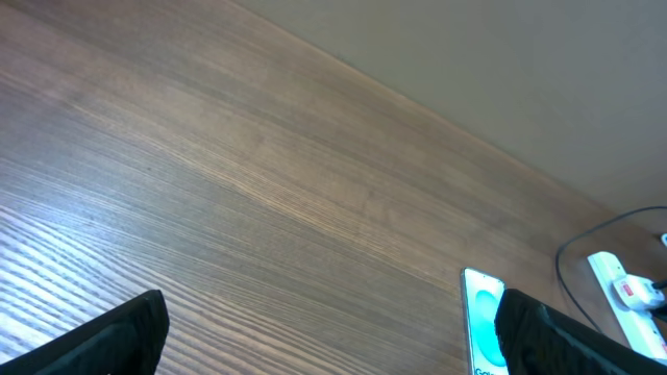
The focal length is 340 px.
Input: Which side would I find the phone at (483, 286) on relative to my fingers, left or right?
Output: right
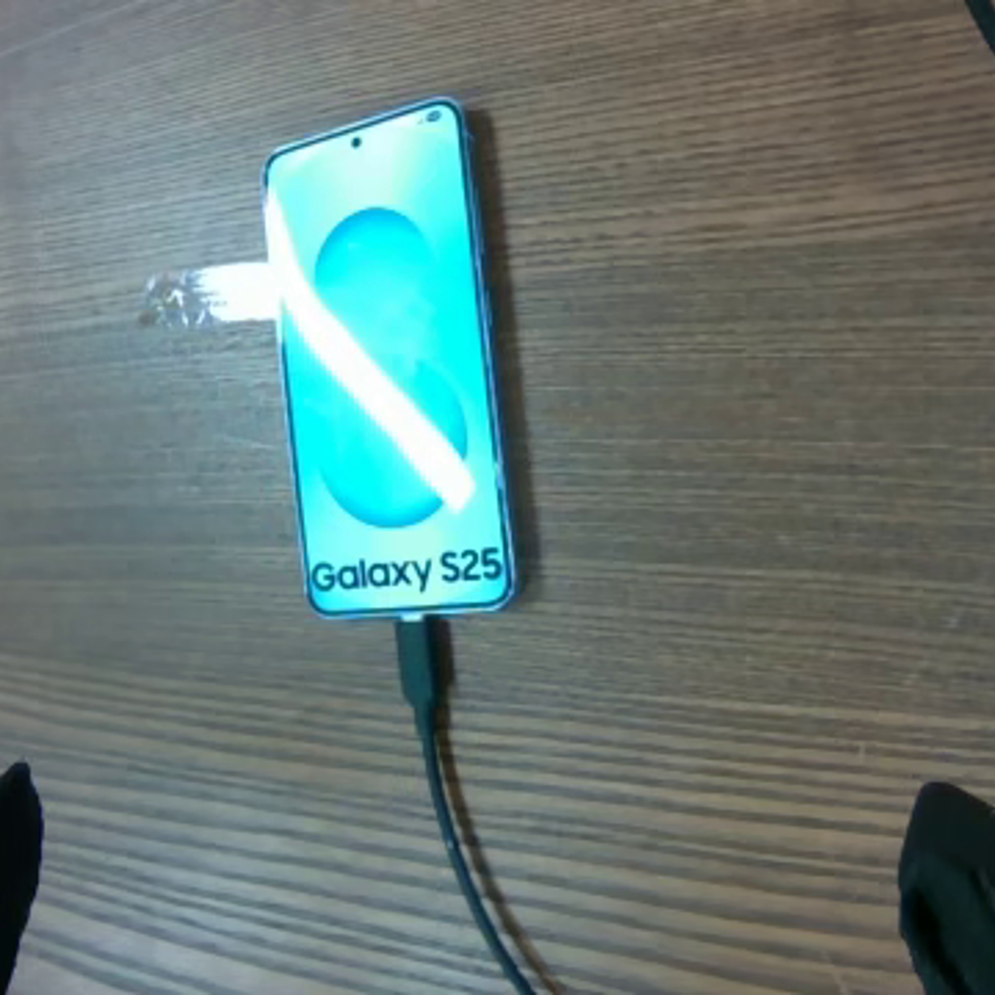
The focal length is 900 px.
Input: Which side would I find the phone at (374, 216) on relative to my fingers, left or right?
Output: left
